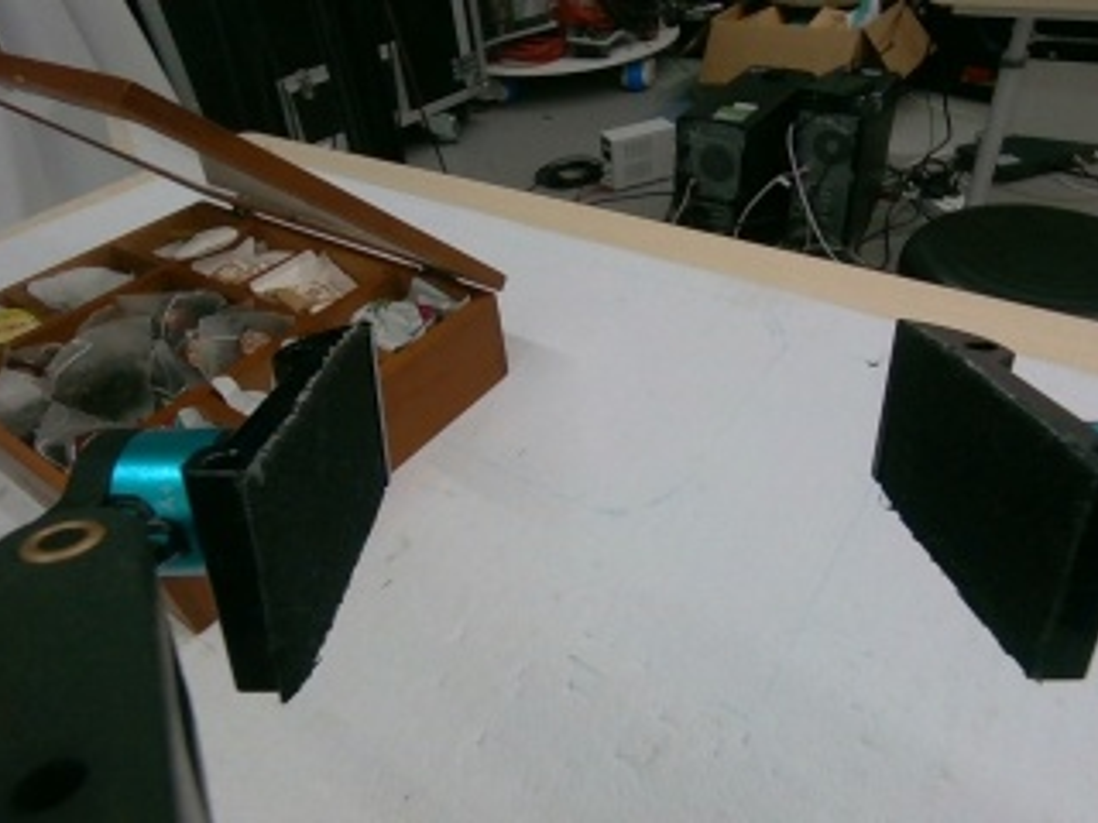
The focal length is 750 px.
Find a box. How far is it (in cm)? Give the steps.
Location: (756, 39)
Edges: (710, 45), (925, 33)
Apparent size = sqrt((925 - 710)**2 + (45 - 33)**2) = 215 px
Real size ~ 68.6 cm
Depth = focal length * real size / apparent size = 750 * 68.6 / 215 = 239.3 cm
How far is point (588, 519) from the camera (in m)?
0.321
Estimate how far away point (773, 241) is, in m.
1.771
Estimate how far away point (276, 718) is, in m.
0.262
